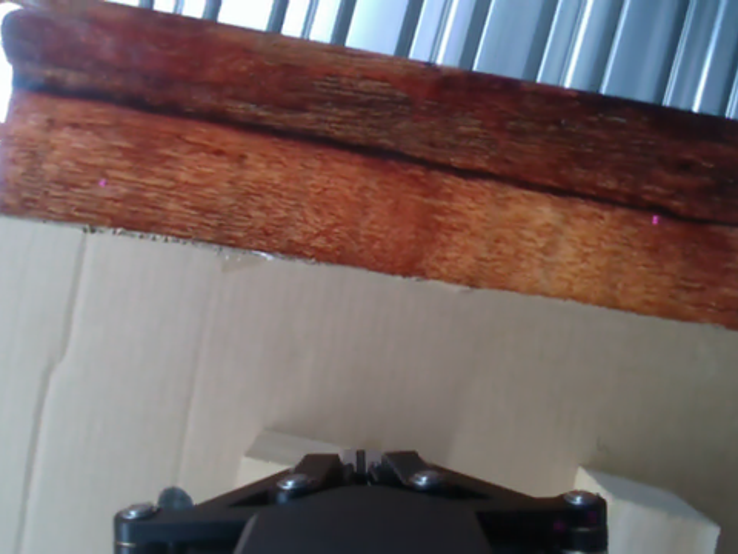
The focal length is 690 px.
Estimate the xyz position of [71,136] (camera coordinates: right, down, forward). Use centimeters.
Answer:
(-18.0, -8.5, 42.4)

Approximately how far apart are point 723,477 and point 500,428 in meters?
0.136

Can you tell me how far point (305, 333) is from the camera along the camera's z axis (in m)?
0.419

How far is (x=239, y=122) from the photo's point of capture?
423mm

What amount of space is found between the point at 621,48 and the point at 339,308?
23.4 centimetres

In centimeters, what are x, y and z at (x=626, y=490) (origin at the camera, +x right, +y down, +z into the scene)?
(14.2, 11.8, 38.6)

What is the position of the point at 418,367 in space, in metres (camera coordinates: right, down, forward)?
(0.030, 0.054, 0.418)

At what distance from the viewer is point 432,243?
424 millimetres

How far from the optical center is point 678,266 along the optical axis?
0.423 metres

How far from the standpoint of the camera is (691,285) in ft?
1.386

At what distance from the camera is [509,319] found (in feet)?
1.374

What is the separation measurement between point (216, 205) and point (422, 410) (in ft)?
0.578

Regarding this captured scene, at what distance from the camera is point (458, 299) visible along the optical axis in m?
0.419

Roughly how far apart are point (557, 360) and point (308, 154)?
19.6 centimetres

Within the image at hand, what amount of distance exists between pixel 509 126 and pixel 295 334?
0.181m

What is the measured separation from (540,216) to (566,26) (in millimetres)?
116

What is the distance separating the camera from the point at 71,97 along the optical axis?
0.424 m

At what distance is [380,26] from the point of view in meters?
0.425
